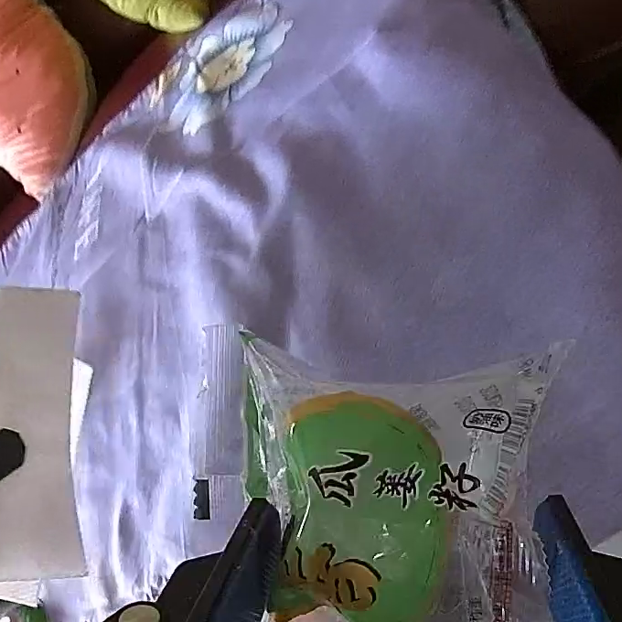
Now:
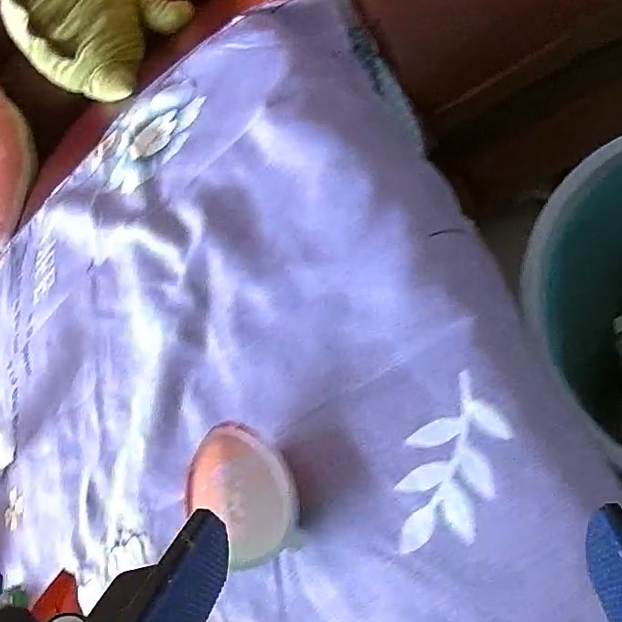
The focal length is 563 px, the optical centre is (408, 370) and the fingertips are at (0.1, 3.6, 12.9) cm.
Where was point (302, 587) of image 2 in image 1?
out of view
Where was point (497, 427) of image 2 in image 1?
out of view
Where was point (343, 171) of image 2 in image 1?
[495, 123]
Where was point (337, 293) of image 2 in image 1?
[490, 299]
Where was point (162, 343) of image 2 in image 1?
[225, 337]
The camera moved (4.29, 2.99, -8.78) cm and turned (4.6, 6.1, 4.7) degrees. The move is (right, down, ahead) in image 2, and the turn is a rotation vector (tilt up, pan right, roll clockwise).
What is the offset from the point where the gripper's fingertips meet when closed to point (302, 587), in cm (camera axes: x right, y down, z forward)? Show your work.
Match in image 1: out of view, so can't triangulate
Depth ~ 23.9 cm
Right of the camera ~ -4.8 cm
Down from the camera ~ 9.9 cm
Offset = (right, down, depth) - fingertips = (-4.8, 9.9, 23.9) - (0.1, 3.6, 12.9) = (-4.9, 6.3, 11.0) cm
Between the fingers? no
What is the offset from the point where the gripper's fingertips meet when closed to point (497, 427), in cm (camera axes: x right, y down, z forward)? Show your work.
Match in image 1: out of view, so can't triangulate
Depth ~ 22.4 cm
Right of the camera = (x - centre x) * depth / focal length = (497 - 408) * 22.4 / 563 = 3.5 cm
Down from the camera = (y - centre y) * depth / focal length = (427 - 370) * 22.4 / 563 = 2.3 cm
Offset = (right, down, depth) - fingertips = (3.5, 2.3, 22.4) - (0.1, 3.6, 12.9) = (3.4, -1.3, 9.5) cm
Between the fingers? no
